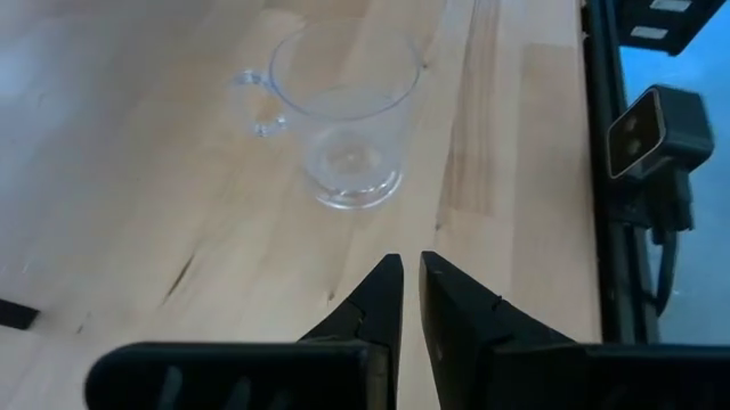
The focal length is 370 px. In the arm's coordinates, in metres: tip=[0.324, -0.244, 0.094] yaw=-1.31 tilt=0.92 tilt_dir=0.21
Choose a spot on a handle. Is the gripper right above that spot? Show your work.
Handle: pixel (249, 78)
Where the gripper would land: (376, 348)
Offset right in the image ≈ -0.101 m
Offset up in the image ≈ 0.206 m
Image right, in the arm's axes = (cos(yaw), sin(yaw)) = (cos(-1.31), sin(-1.31)) = (0.258, -0.966)
Image up, in the arm's axes = (-sin(yaw), cos(yaw)) = (0.966, 0.258)
Move = offset right * image right + offset up * image up = -0.101 * (0.258, -0.966) + 0.206 * (0.966, 0.258) = (0.173, 0.151) m
Goal = tip + move = (0.324, -0.244) + (0.173, 0.151) = (0.497, -0.093) m
Length of the move = sqrt(0.173^2 + 0.151^2) = 0.230 m
Lined up (within 0.02 m)? 0.230 >= 0.02, so no
